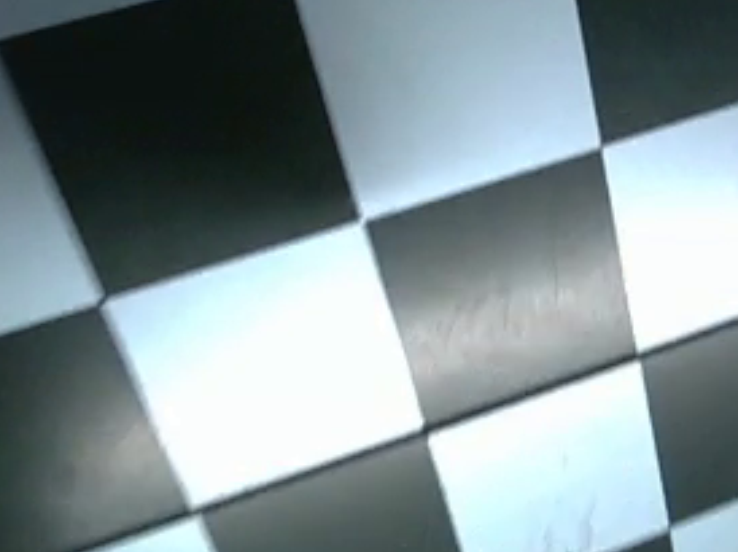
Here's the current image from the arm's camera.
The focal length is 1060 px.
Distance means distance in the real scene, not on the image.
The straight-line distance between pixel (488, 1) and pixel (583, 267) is 3.8 centimetres.
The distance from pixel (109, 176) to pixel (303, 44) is 2.6 centimetres.
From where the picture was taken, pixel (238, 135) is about 12.4 centimetres away.
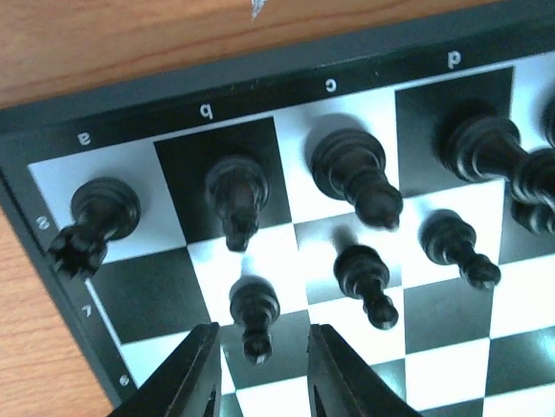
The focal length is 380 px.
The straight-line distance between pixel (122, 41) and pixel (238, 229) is 6.5 centimetres.
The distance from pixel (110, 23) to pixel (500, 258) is 13.6 centimetres.
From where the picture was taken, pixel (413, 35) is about 9.1 centimetres away.
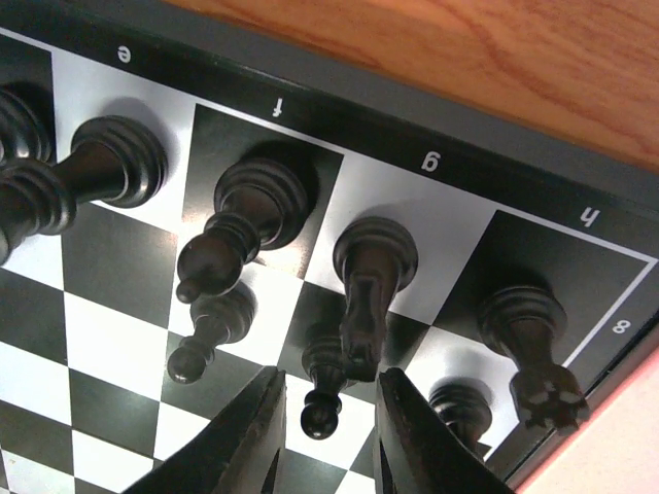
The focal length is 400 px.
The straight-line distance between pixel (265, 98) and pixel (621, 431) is 13.1 centimetres.
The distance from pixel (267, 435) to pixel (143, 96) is 7.0 centimetres.
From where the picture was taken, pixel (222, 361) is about 11.3 centimetres away.
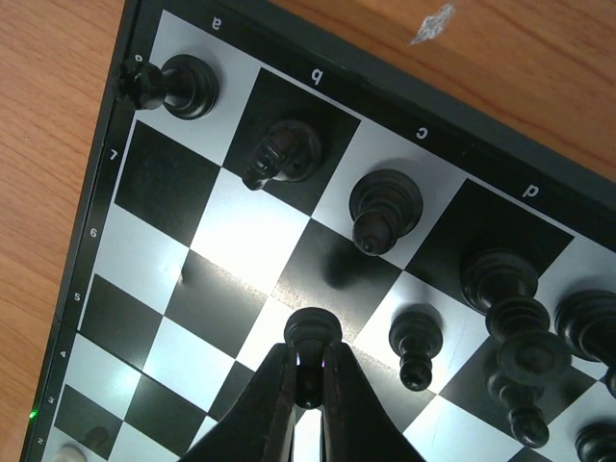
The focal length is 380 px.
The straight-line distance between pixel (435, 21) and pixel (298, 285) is 8.7 centimetres.
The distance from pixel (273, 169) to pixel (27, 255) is 15.4 centimetres.
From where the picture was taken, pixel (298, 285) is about 12.2 centimetres away.
